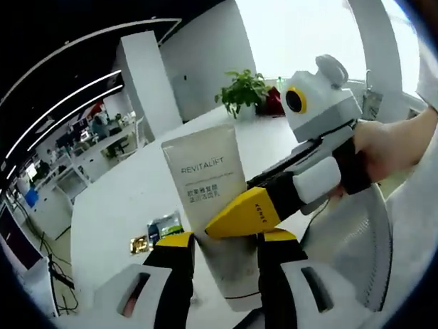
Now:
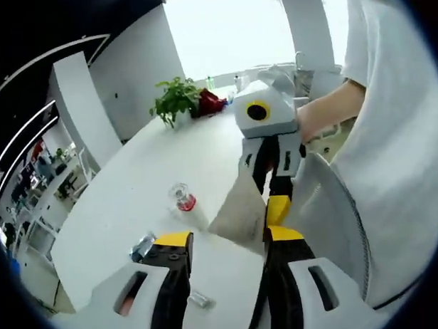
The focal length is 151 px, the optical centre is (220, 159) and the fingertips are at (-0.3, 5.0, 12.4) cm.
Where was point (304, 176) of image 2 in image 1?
[352, 204]
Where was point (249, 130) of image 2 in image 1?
[299, 130]
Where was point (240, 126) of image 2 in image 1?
[290, 124]
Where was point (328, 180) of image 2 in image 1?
[377, 215]
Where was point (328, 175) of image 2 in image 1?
[378, 208]
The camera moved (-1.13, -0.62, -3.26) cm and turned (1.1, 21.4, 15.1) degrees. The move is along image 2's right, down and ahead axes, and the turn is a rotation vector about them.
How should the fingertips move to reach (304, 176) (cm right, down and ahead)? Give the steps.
Same point in image 1: (352, 204)
Lens distortion: too large to triangulate
Depth ~ 25.5 cm
Right of the camera ~ 16.2 cm
Down from the camera ~ 3.2 cm
From the fingertips = (right, down, depth) - fingertips = (16.2, 3.2, 25.5) - (-0.3, 5.0, 12.4) = (16.5, -1.8, 13.1) cm
Would the fingertips close on that exact spot? no
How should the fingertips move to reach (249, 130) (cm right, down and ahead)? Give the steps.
Same point in image 1: (299, 130)
Lens distortion: too large to triangulate
Depth ~ 19.2 cm
Right of the camera ~ 3.9 cm
Down from the camera ~ -3.8 cm
From the fingertips = (right, down, depth) - fingertips = (3.9, -3.8, 19.2) - (-0.3, 5.0, 12.4) = (4.2, -8.8, 6.8) cm
Would the fingertips close on that exact spot? no
